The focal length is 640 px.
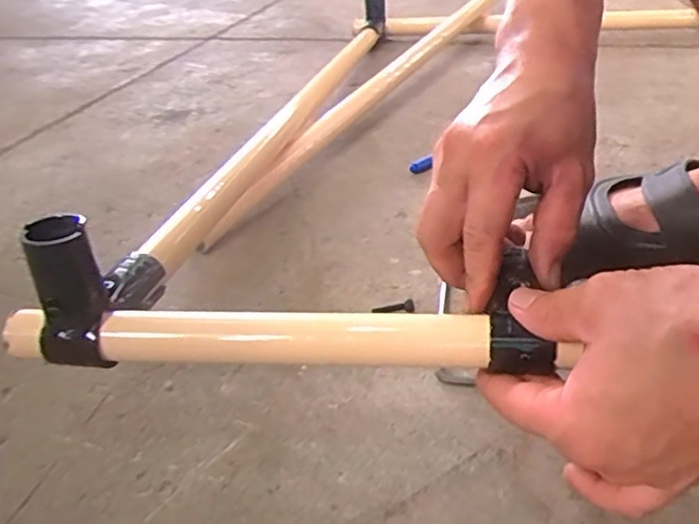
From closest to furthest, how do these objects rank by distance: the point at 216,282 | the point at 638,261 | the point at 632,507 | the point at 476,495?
the point at 632,507, the point at 476,495, the point at 638,261, the point at 216,282

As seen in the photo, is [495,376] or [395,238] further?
[395,238]

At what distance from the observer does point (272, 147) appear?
2.014ft

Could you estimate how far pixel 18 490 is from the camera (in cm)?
38.5

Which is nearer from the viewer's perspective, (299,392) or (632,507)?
(632,507)

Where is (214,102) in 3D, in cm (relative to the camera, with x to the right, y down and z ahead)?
(-18.5, -22.0, 89.6)

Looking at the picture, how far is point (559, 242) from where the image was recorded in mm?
343

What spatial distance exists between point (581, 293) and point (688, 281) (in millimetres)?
42

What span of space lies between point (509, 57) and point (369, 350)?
7.33 inches

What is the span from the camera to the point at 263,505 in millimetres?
348

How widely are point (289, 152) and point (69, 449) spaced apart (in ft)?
1.121

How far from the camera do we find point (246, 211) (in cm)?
59.4

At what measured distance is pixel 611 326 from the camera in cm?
24.4

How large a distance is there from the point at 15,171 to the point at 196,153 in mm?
227

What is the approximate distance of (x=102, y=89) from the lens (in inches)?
40.96

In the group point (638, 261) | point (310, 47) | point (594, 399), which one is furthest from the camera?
point (310, 47)

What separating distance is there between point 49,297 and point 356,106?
0.474 metres

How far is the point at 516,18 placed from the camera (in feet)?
1.207

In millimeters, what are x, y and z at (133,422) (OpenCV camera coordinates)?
(-136, 102, 414)

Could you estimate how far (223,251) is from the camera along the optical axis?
0.564 metres

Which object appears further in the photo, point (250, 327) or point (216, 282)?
point (216, 282)

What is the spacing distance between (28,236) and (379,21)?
0.807m

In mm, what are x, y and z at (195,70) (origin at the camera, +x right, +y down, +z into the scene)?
(-245, -306, 1038)
